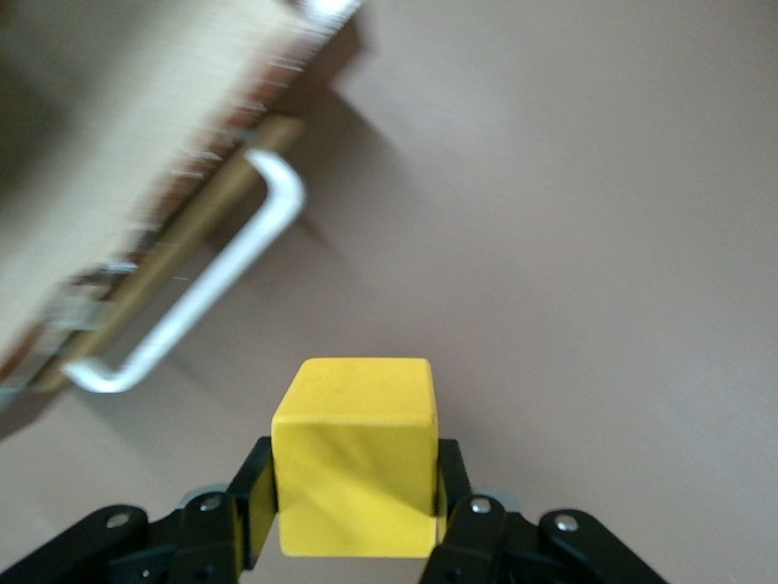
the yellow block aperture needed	1.9 inches.
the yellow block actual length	2.7 inches.
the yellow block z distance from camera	5.5 inches.
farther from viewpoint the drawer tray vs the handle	The drawer tray.
